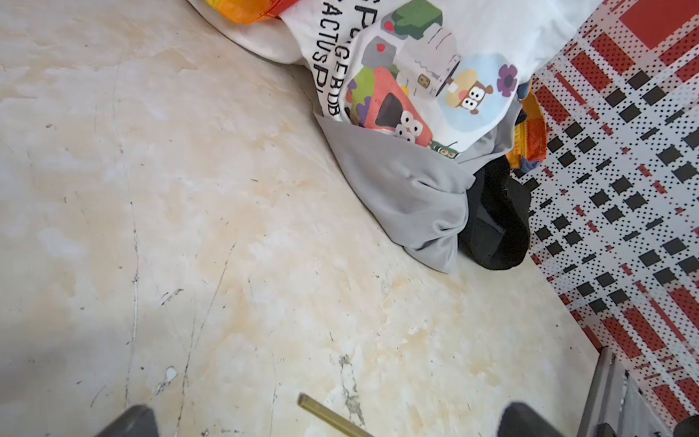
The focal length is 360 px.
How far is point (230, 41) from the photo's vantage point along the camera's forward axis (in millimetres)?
422

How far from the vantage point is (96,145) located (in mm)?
240

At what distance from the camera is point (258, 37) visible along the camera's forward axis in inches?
16.79

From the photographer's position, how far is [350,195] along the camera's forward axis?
1.322 feet

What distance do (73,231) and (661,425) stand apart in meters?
0.804

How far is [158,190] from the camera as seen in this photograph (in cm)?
25.2

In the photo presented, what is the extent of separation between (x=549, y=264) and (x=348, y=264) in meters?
0.503

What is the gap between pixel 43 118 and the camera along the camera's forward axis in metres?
0.227

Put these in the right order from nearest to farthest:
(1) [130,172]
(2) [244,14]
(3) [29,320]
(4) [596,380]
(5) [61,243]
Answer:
(3) [29,320] < (5) [61,243] < (1) [130,172] < (2) [244,14] < (4) [596,380]

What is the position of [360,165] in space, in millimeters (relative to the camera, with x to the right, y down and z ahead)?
(11, -55, 404)

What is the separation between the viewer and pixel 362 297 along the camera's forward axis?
12.88 inches

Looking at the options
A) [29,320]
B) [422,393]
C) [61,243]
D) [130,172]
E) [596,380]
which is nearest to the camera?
[29,320]

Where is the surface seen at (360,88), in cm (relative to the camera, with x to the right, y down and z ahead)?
(1.1, -13.3, 40.1)

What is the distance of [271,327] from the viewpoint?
25.2cm

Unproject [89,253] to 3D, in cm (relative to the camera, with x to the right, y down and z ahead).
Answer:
(-15.2, 1.9, 20.1)

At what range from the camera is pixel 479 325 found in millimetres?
425

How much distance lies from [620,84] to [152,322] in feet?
2.315

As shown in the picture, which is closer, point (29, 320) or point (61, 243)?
point (29, 320)

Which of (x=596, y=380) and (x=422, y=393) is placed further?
(x=596, y=380)

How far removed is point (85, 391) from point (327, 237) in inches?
8.37

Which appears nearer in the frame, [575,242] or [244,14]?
[244,14]

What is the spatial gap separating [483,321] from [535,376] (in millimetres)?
87

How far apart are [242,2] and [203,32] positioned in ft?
0.188
